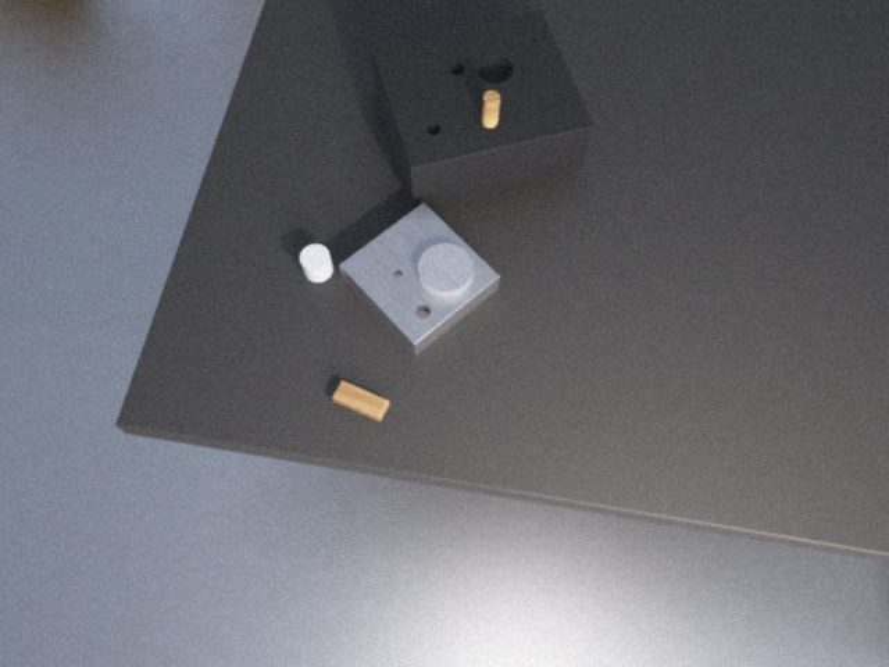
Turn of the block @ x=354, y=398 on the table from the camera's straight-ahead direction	67°
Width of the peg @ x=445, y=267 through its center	5 centimeters
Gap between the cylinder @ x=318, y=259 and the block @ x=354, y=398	11 centimeters
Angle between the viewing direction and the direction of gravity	24°
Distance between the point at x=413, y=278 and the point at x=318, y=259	9 centimeters
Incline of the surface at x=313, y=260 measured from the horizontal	1°
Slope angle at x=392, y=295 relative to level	0°
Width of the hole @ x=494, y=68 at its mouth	4 centimeters
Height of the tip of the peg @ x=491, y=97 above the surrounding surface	4 centimeters
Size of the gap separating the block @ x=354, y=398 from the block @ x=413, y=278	5 centimeters
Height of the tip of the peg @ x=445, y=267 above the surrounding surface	1 centimeter
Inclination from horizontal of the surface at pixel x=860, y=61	0°
